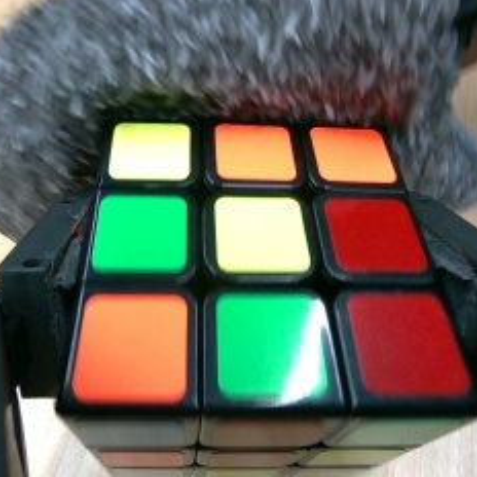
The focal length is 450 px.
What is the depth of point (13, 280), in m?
0.072
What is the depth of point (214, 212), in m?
0.083
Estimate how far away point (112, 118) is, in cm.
9.7
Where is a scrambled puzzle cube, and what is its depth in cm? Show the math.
Location: (258, 262)
Opposite edges: (79, 299), (443, 299)
Apparent size = 443 - 79 = 364 px
True size ≈ 5.9 cm
Depth = focal length * true size / apparent size = 450 * 5.9 / 364 = 7.3 cm
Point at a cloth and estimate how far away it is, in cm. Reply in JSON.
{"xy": [216, 77], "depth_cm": 10.1}
